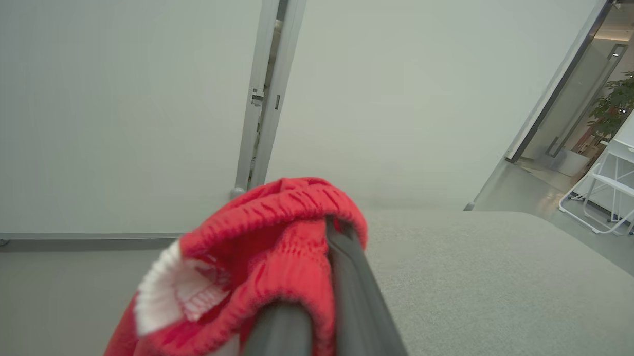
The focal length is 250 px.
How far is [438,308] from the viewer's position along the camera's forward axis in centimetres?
30.6

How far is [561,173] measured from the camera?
3.362m

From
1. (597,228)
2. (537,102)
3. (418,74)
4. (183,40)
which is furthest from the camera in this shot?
(597,228)

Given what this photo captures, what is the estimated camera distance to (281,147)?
25.51 inches

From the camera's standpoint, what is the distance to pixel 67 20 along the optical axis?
1.266ft

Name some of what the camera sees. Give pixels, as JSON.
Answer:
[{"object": "white folding chair", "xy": [613, 191]}]

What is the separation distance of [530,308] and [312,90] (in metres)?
0.569

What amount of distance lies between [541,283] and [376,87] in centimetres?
52.9

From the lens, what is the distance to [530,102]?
86.5cm

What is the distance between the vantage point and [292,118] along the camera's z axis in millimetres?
619

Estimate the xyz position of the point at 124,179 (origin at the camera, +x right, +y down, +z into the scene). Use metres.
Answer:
(-0.430, 0.004, 0.550)

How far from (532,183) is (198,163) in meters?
3.657

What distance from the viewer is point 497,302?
1.147ft

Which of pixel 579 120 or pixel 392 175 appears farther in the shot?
pixel 579 120

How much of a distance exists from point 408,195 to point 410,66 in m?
0.449

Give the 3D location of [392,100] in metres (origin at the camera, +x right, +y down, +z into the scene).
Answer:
(0.204, -0.209, 0.681)

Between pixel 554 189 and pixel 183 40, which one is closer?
pixel 183 40

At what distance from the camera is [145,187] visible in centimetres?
57.8
